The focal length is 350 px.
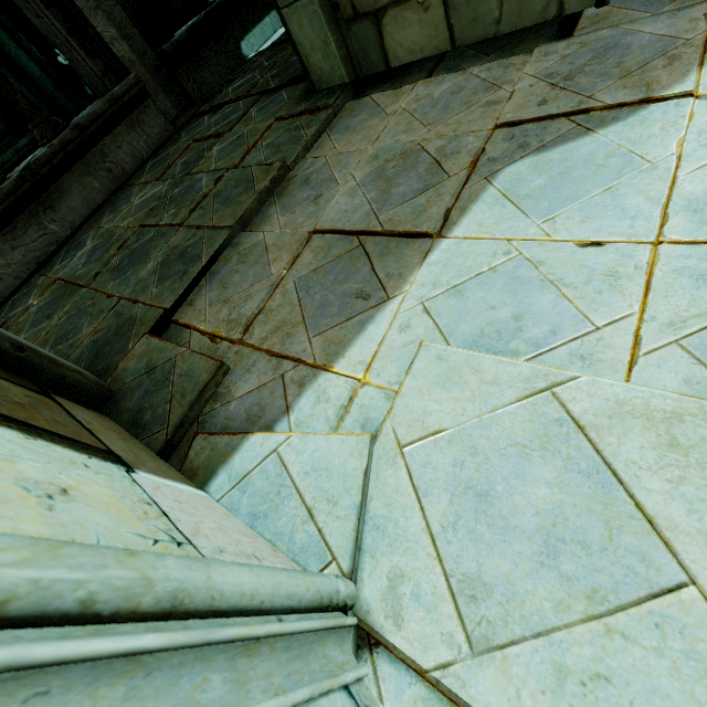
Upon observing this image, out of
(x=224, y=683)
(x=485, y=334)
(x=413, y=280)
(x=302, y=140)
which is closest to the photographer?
(x=224, y=683)

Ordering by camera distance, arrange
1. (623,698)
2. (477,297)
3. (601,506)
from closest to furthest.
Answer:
(623,698)
(601,506)
(477,297)

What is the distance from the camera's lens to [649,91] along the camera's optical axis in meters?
1.73

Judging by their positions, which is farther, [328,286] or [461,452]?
[328,286]

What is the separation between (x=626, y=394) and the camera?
3.43 ft

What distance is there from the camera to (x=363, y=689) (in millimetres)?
885

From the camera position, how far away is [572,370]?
4.00 feet

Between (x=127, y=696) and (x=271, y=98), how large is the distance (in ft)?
16.8

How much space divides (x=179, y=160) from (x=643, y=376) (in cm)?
521

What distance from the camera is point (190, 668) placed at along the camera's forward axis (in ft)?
1.77

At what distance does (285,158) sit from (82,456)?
286cm

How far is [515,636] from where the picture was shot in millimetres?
870

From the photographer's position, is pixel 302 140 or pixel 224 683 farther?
pixel 302 140

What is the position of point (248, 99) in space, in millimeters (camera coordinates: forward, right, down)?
(4477, -1336, -3211)

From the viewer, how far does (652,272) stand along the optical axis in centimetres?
130

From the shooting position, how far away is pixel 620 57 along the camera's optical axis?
196 cm

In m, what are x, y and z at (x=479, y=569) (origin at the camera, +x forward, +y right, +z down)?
(0.97, 0.35, 0.59)

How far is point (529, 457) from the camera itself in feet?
3.49

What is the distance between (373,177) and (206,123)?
12.6 ft

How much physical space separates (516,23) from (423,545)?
3.34 metres

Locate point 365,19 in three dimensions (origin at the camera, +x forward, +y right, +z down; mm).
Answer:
(2879, 94, -2721)

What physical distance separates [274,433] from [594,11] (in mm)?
3458

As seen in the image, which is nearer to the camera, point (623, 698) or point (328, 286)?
point (623, 698)
